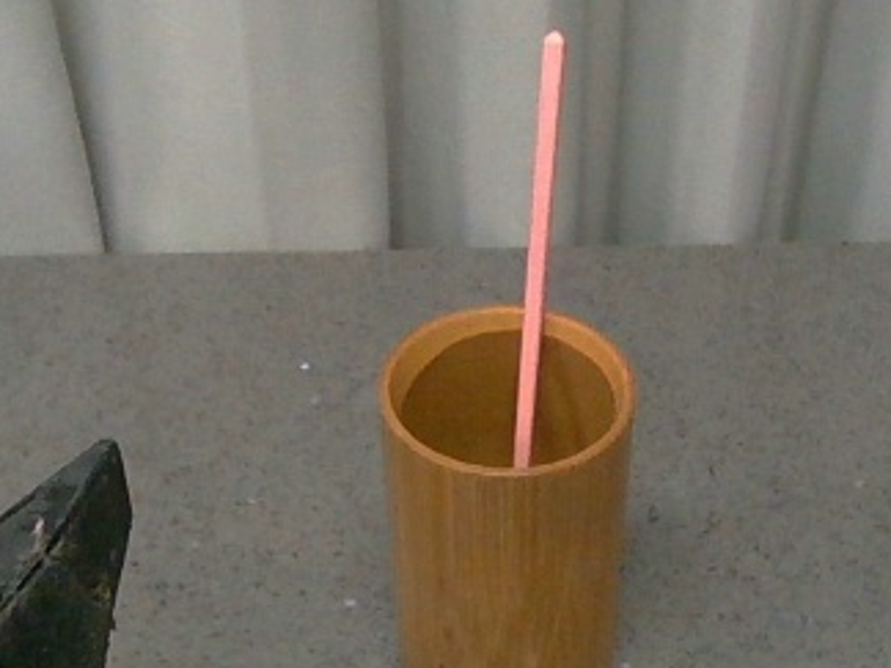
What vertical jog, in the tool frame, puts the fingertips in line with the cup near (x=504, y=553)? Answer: down by 7.0in
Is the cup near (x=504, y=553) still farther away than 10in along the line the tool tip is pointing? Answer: no
